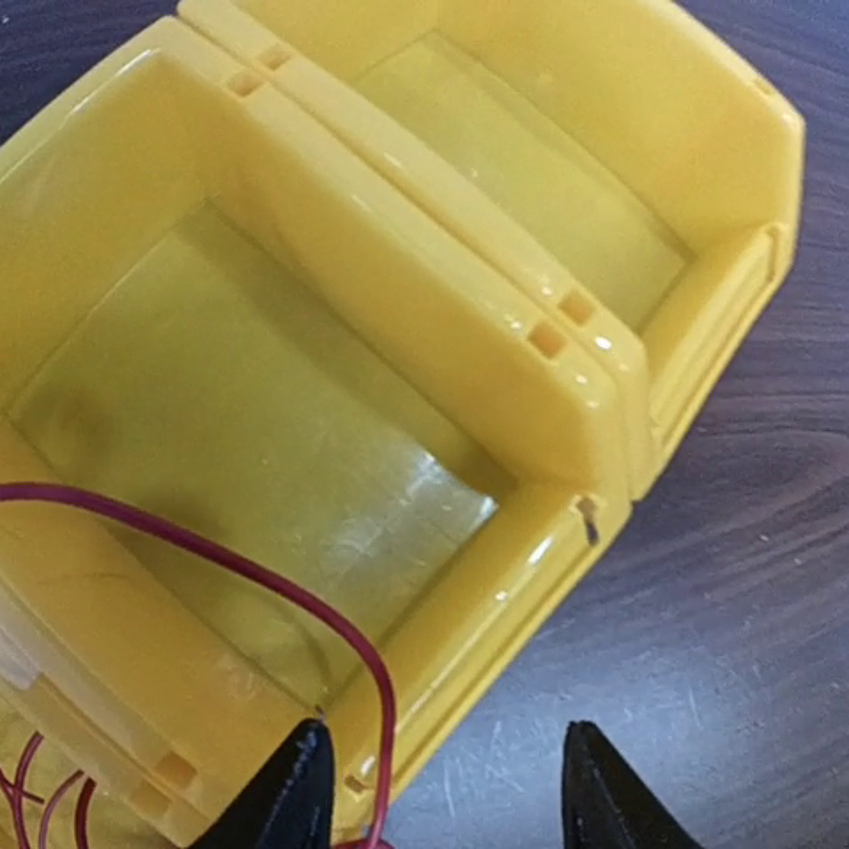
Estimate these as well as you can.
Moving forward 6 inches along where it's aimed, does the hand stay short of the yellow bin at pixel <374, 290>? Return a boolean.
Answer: false
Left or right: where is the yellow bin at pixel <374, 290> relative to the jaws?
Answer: left
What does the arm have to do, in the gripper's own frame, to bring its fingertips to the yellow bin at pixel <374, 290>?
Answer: 0.8 inches left, 2.4 inches up, 3.4 inches forward
